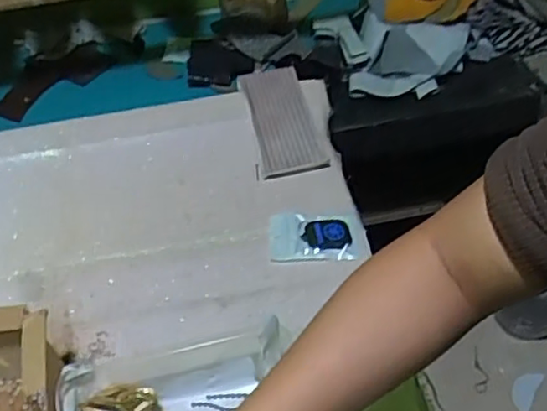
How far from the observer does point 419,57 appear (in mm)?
1026

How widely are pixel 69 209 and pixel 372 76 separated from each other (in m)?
0.522

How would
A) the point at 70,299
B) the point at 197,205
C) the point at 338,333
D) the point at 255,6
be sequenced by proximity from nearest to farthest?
the point at 338,333 → the point at 70,299 → the point at 197,205 → the point at 255,6

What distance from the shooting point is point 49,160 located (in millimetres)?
803

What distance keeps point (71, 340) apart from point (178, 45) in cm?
66.0

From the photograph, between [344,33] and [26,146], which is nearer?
[26,146]

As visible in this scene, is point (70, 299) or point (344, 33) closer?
point (70, 299)

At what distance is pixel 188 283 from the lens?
68.0 cm

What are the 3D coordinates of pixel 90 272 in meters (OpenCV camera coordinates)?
(-0.199, 0.072, 0.699)

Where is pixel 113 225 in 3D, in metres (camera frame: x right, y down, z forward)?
(-0.184, 0.023, 0.742)

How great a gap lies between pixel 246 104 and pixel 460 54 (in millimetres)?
393

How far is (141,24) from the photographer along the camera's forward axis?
4.046 ft

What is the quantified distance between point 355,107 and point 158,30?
43.0cm

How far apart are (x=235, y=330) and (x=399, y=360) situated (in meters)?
0.304

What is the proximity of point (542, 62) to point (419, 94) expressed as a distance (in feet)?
0.669

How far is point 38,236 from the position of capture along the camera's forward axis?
2.406 feet

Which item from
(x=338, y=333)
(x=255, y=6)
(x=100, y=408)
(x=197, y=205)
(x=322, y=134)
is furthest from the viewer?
(x=255, y=6)

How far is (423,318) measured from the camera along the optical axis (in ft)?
1.197

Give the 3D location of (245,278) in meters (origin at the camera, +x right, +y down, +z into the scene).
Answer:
(-0.029, 0.076, 0.680)

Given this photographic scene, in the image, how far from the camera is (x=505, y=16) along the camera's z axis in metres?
1.078

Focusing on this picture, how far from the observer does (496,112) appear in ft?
3.346

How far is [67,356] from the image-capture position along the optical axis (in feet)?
2.047

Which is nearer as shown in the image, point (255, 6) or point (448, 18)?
point (448, 18)
